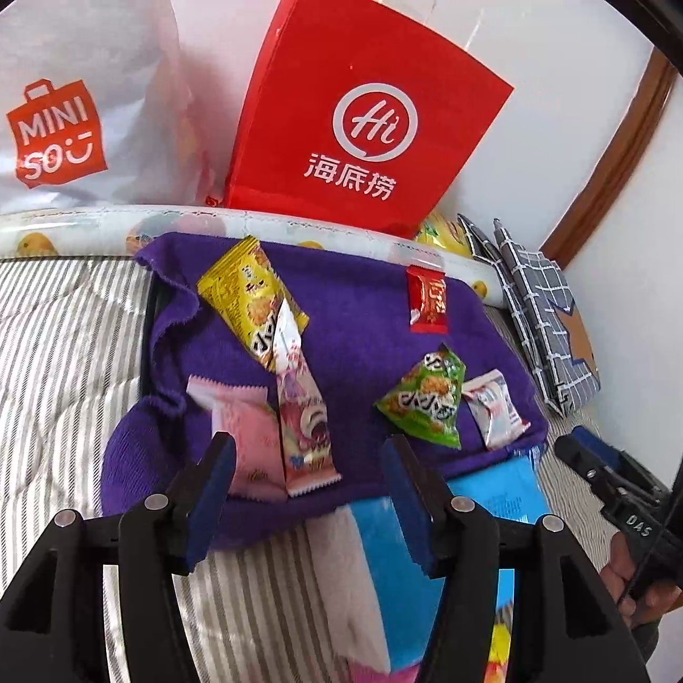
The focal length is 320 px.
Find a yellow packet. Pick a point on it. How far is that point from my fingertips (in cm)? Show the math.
Where the fingertips would meet: at (309, 442), depth ≈ 13.1 cm
Yellow packet: at (246, 295), depth ≈ 20.3 cm
Ahead = object depth − fingertip depth = 20.3 − 13.1 = 7.2 cm
Right of the fingertips ≈ -4.1 cm
Down from the fingertips ≈ -7.5 cm
Total distance = √(ahead² + right² + down²) = √(7.2² + (-4.1)² + (-7.5)²) = 11.2 cm
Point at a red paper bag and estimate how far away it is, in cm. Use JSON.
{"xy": [356, 116], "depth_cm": 23.1}
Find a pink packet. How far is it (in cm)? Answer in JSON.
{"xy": [246, 442], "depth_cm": 15.7}
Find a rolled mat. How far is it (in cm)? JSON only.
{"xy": [93, 231], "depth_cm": 20.1}
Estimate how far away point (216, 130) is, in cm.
30.6
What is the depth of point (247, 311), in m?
0.205
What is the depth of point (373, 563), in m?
0.114
